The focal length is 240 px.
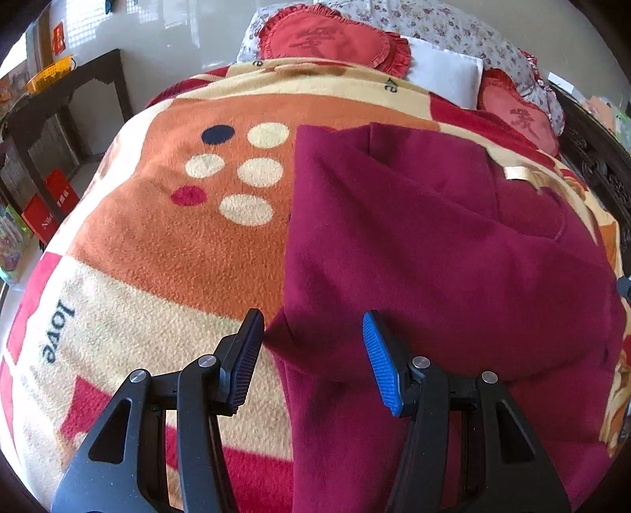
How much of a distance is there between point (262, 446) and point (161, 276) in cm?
12.3

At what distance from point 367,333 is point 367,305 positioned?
0.64 inches

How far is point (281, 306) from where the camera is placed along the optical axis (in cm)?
14.3

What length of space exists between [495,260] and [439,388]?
0.373 ft

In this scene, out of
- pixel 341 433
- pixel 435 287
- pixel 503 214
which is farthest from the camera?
pixel 503 214

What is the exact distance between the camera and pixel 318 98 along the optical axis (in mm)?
219

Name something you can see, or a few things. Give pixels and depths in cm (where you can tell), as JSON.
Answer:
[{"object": "patterned fleece blanket", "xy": [178, 245], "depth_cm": 15.2}, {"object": "dark wooden table", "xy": [64, 101]}, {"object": "yellow basket", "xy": [49, 73]}, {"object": "dark maroon fleece garment", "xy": [434, 245], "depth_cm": 13.4}, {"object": "white pillow", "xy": [446, 75], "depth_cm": 46.1}]

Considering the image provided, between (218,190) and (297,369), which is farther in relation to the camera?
(218,190)

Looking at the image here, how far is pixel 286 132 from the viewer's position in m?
0.194

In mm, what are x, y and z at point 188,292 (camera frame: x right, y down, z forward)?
(-77, 22, 139)

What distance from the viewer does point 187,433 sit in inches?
1.78

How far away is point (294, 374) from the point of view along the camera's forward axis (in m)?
0.114

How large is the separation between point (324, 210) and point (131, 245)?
5.61 inches

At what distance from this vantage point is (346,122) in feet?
0.655

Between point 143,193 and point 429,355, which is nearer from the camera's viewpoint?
point 429,355

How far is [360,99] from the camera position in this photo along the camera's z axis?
0.731 ft

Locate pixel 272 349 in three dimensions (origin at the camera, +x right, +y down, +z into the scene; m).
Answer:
(-0.020, 0.048, 0.120)

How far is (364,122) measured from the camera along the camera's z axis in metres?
0.201
